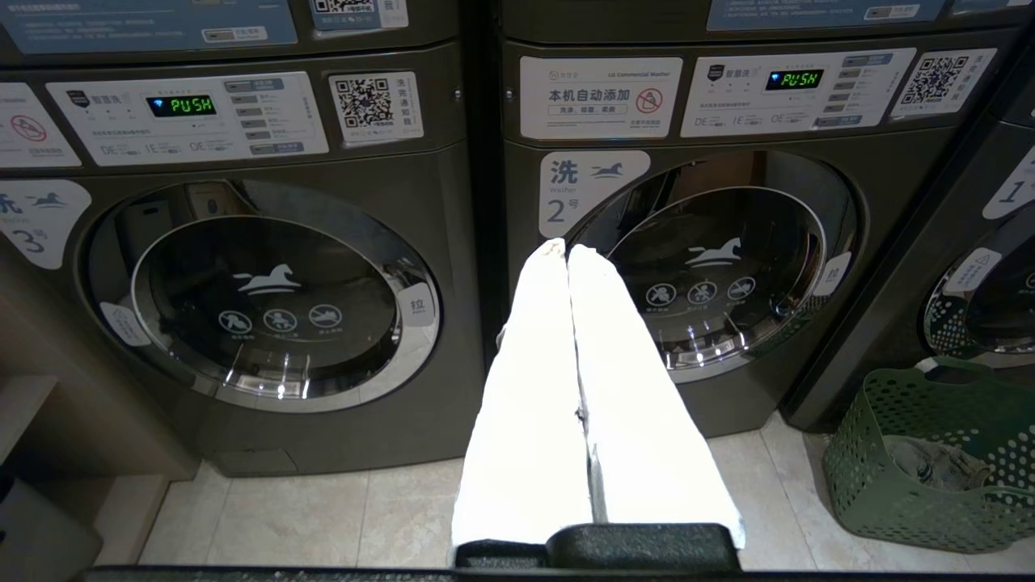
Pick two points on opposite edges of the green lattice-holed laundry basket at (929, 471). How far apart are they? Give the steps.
Actual span ≈ 35.0 cm
Opposite edges: (929, 380), (929, 546)
Span in the image = 546 - 380 = 166 px
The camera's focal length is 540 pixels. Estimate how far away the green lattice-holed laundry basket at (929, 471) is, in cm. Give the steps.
Distance from the camera = focal length · actual span / span in the image = 540 · 35.0 / 166 = 113.9 cm
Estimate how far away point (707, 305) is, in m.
0.981
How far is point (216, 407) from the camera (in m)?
1.059
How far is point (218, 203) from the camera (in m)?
0.719
